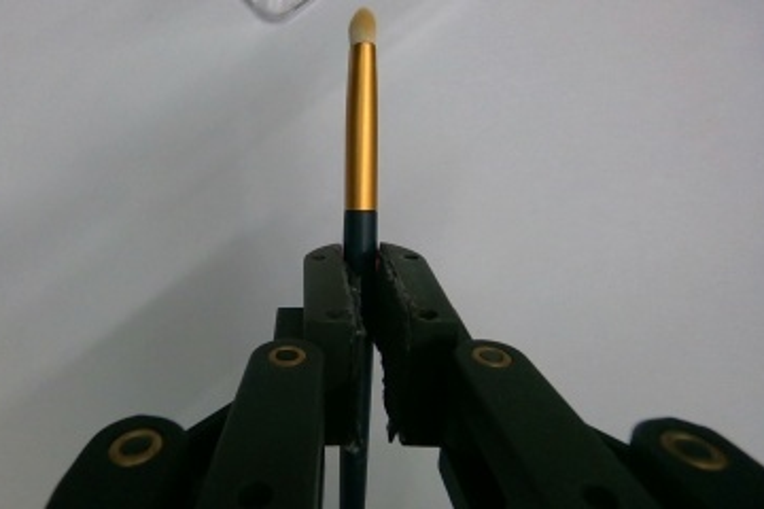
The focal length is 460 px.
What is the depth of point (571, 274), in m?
0.17
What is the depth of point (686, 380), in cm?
16.9
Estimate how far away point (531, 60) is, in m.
0.19
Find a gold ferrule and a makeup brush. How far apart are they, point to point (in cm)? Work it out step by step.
Gold ferrule: pixel (361, 62), depth ≈ 8.8 cm
Makeup brush: pixel (359, 232), depth ≈ 8.9 cm
Offset in the image plane ≈ 3.3 cm
Depth offset = 8.9 - 8.8 = 0.1 cm
Distance = sqrt(offset in the image plane^2 + depth offset^2) = sqrt(3.3^2 + 0.1^2) = 3.3 cm
